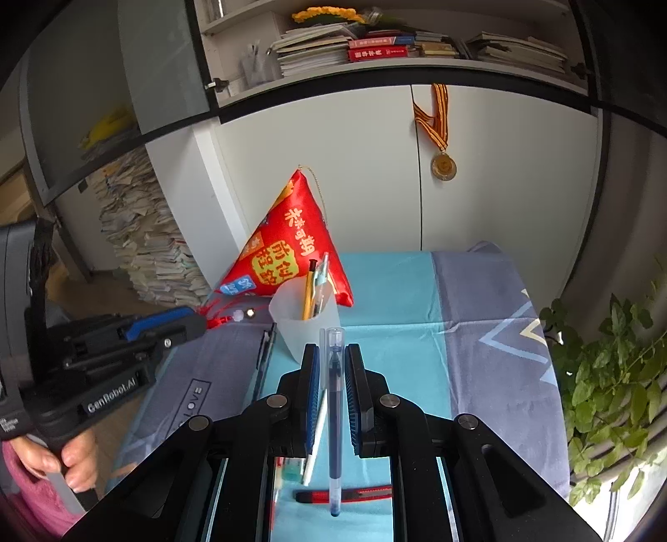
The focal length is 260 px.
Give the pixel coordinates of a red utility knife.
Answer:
(345,493)

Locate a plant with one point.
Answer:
[604, 375]

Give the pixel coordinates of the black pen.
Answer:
(263,362)

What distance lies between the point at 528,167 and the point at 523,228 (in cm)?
17.5

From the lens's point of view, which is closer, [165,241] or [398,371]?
[398,371]

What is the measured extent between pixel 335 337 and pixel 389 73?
58.1cm

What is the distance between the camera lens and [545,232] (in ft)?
1.72

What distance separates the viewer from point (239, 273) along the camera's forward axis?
35.8 cm

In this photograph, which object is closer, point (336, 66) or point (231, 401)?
point (231, 401)

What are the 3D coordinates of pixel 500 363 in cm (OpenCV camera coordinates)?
(21.1, 9.8, 25.9)

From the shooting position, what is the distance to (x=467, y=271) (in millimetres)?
392

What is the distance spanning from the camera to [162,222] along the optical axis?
34.87 inches

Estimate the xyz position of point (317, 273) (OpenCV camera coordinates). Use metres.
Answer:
(-0.015, -0.012, 0.285)

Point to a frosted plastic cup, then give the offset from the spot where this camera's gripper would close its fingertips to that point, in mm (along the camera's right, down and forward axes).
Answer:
(306, 333), offset (-27, 15, 137)

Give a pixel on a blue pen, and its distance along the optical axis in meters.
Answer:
(334,421), 0.114 meters

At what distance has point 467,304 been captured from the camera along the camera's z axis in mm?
339

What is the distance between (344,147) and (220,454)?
61.7 centimetres

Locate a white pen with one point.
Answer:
(316, 443)

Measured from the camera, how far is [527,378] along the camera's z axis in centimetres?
23.0

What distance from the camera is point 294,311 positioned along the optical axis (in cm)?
30.8

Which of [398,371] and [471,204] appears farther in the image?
[471,204]

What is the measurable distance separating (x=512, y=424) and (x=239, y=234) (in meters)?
0.81

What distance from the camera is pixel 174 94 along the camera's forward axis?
1.351 feet
